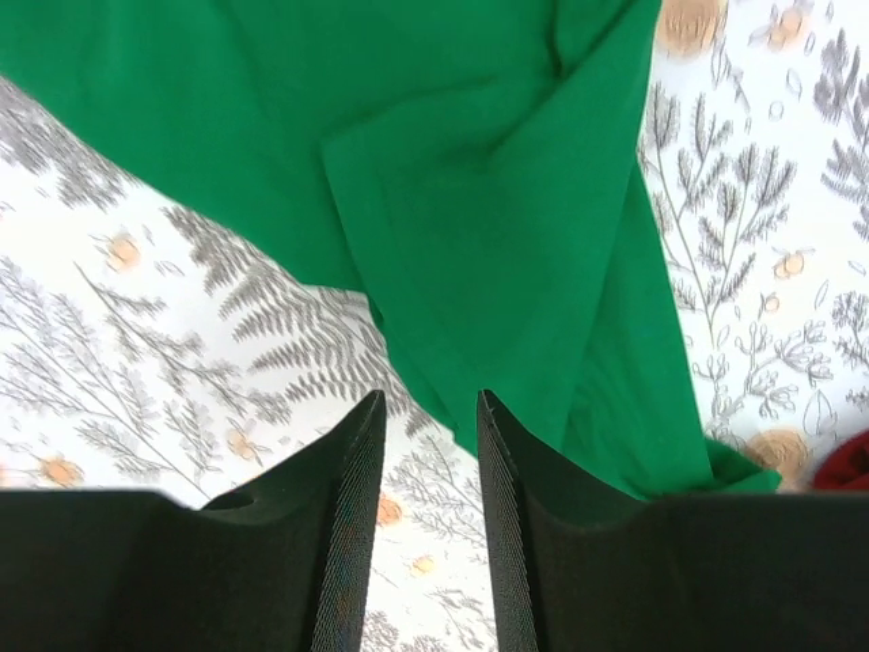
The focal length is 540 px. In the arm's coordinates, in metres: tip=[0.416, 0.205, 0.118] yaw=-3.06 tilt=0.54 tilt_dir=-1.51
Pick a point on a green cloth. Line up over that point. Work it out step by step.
Green cloth: pixel (429, 156)
Spot straight below the gripper: (430, 311)
Error right in the picture ≈ -0.001 m
Error up in the picture ≈ 0.064 m
Picture right, in the arm's axes = (cos(yaw), sin(yaw)) = (cos(-3.06), sin(-3.06)) = (-0.997, -0.082)
Picture up, in the arm's axes = (-sin(yaw), cos(yaw)) = (0.082, -0.997)
Move = error right · picture right + error up · picture up = -0.001 · (-0.997, -0.082) + 0.064 · (0.082, -0.997) = (0.006, -0.064) m
New position = tip + move = (0.416, 0.205) + (0.006, -0.064) = (0.422, 0.141) m
Distance to move = √(0.006² + (-0.064)²) = 0.064 m
Lined up already (within 0.02 m)? 0.064 ≥ 0.02, so no
